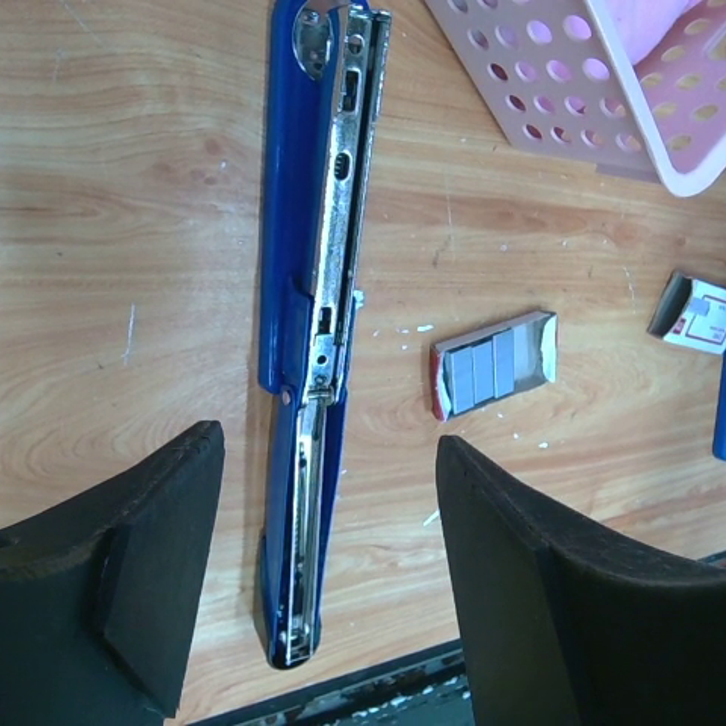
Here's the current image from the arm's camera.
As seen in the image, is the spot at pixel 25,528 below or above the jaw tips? below
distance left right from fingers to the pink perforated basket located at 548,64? right by 3 in
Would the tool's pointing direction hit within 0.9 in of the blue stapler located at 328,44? no
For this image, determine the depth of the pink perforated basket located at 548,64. 8 in
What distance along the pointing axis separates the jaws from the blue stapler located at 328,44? 5 in
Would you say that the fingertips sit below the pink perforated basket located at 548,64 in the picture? yes
